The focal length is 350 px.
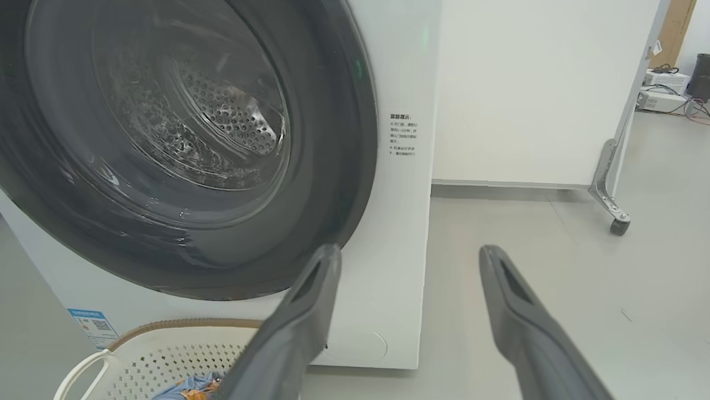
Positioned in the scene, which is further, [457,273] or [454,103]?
[454,103]

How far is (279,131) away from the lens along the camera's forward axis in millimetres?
420

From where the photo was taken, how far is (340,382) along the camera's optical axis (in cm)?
58.3

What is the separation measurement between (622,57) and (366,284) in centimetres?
92.2

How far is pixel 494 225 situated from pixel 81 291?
3.078 feet

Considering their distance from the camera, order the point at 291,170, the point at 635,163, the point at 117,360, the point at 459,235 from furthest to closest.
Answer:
the point at 635,163
the point at 459,235
the point at 117,360
the point at 291,170

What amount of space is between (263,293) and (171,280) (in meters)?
0.120

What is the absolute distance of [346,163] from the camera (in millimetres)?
358

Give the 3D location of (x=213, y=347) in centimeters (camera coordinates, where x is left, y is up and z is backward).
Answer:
(22.6, -23.4, -55.2)

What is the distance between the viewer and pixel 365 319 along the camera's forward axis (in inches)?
20.21

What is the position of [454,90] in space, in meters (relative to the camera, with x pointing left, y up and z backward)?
(-0.266, 0.295, -0.968)

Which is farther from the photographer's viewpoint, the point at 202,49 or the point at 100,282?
the point at 100,282

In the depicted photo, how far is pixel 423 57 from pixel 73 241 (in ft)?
1.563

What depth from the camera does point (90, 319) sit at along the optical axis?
58.5 cm

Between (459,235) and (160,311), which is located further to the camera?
(459,235)

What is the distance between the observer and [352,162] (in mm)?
354

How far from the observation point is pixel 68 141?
45.5 cm

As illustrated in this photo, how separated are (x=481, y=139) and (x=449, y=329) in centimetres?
58.5

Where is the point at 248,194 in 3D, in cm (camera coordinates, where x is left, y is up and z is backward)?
(13.4, 0.5, -46.2)

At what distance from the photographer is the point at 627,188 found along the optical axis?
45.73 inches

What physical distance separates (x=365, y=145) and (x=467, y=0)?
0.729 metres

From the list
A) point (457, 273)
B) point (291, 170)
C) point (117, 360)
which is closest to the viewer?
point (291, 170)

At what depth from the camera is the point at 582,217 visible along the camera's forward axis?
1006 mm
